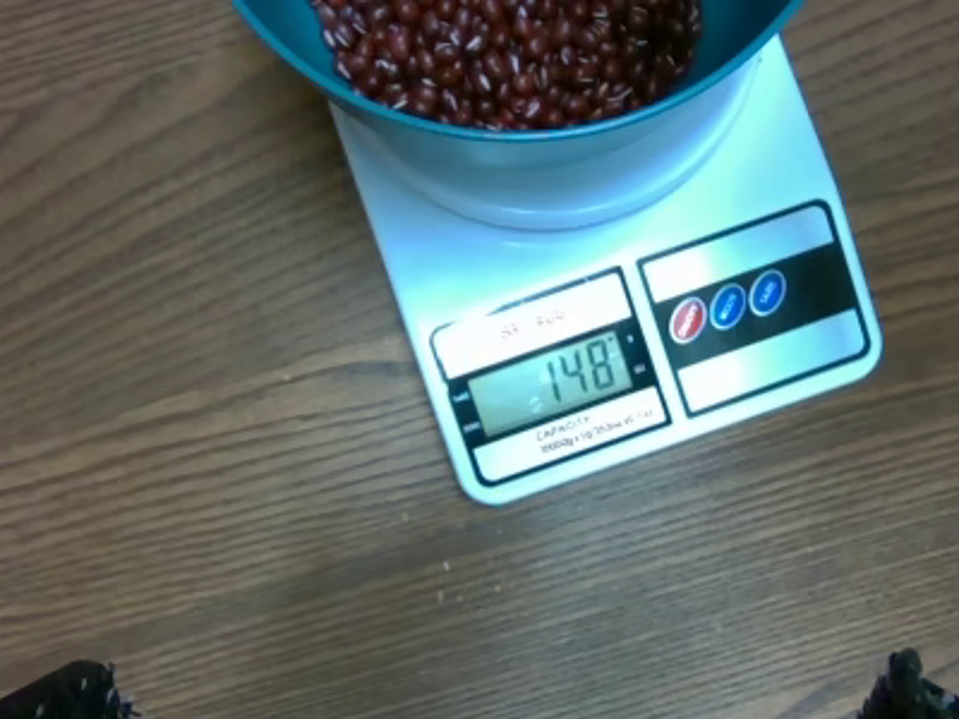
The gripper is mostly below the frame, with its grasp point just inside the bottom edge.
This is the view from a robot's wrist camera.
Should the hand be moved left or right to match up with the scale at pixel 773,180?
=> right
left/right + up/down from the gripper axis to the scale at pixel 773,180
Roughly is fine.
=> right by 0.09 meters; up by 0.03 meters
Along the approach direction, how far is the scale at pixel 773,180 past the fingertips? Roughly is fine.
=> 0.20 meters
